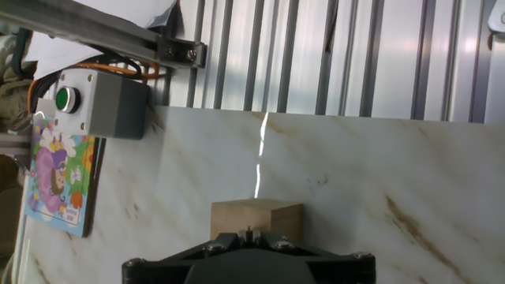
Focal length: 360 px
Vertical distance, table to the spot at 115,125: 4.3 cm
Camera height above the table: 30.1 cm
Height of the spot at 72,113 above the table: 7.6 cm
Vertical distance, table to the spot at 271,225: 5.9 cm
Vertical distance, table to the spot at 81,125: 7.3 cm
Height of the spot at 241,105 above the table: 0.0 cm
